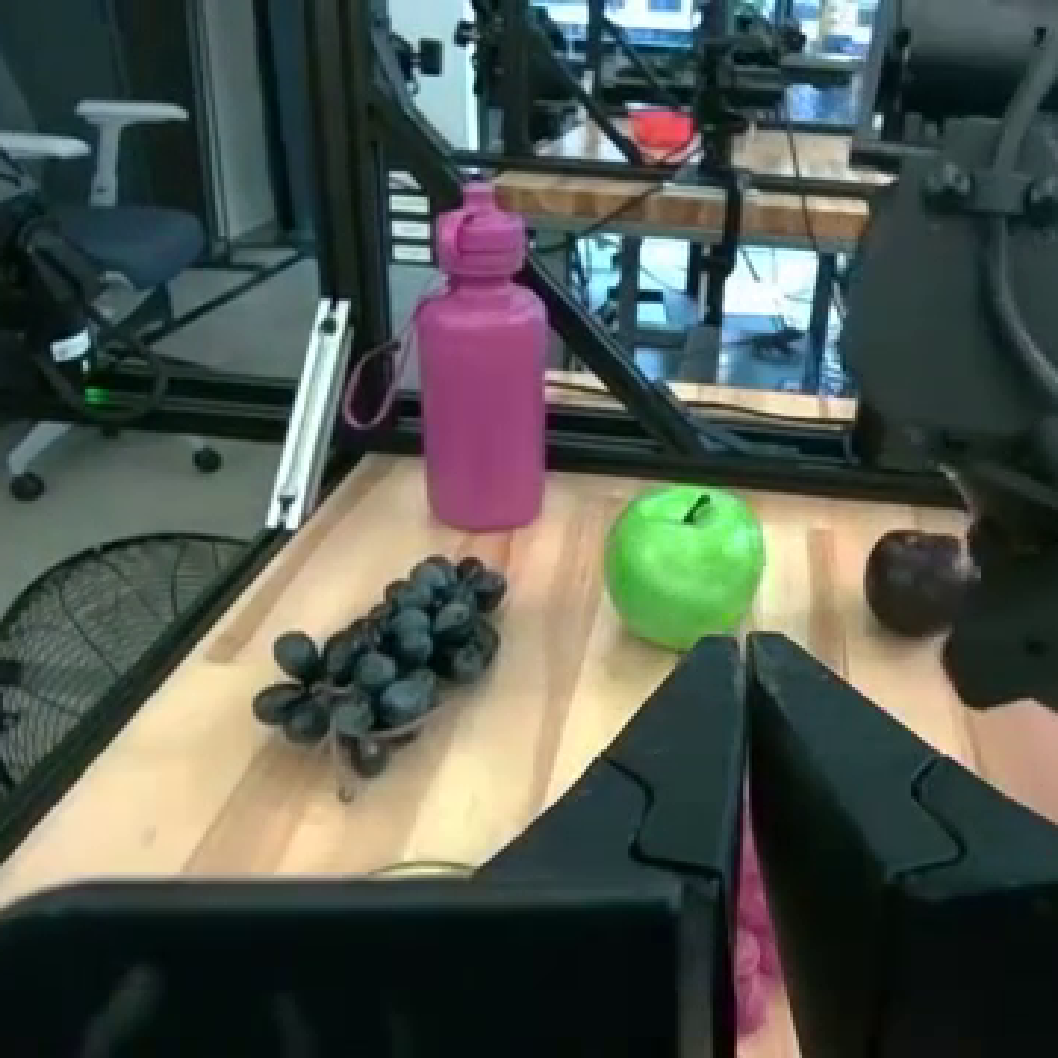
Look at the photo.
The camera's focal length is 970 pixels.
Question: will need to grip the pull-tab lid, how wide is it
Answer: 0.043 m

